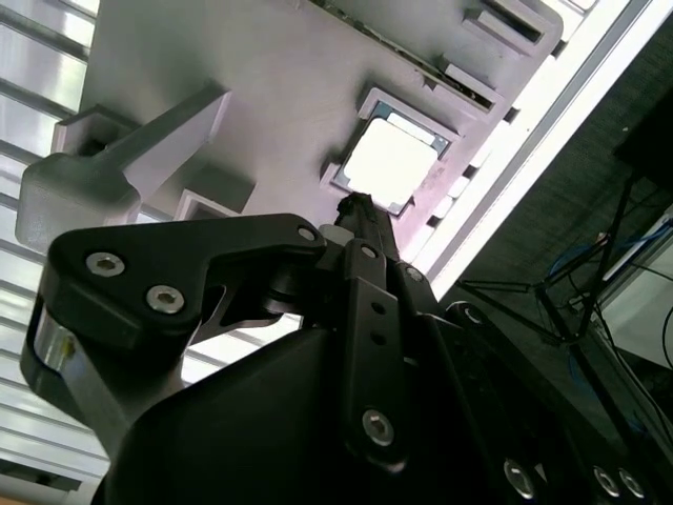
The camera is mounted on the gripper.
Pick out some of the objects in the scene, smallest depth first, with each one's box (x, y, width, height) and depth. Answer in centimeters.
1. black metal tripod: [21, 195, 652, 310], 7.3 cm
2. black metal tripod: [456, 176, 200, 297], 108.5 cm

